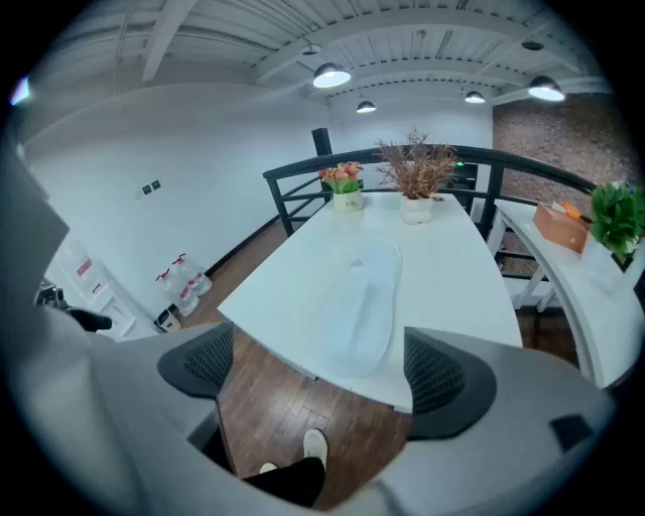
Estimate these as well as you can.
Input: Which is closer: the surface at (320,271), the surface at (253,171)? Answer in a sentence.
Output: Between the surface at (320,271) and the surface at (253,171), the one more in the foreground is the surface at (320,271).
Input: Which is the far one, the surface at (277,234) or the white table at pixel (443,262)? Answer in a sentence.
Output: Between the surface at (277,234) and the white table at pixel (443,262), the more distant from the lens is the surface at (277,234).
Input: Is the distance from the camera to the surface at (245,184) greater than the distance to the surface at (429,184)? True or false?
Output: true
Input: How far off is the surface at (252,196) from whoever took this picture? I need it in meters. Roughly is fine. Answer in a sentence.
Output: The z-distance from the camera to the surface at (252,196) is 2.5 metres.
Input: What distance is the surface at (367,256) from the camera at? I need it in meters. Roughly is fine. Answer in a sentence.
Output: The image puts the surface at (367,256) at a depth of 0.4 metres.
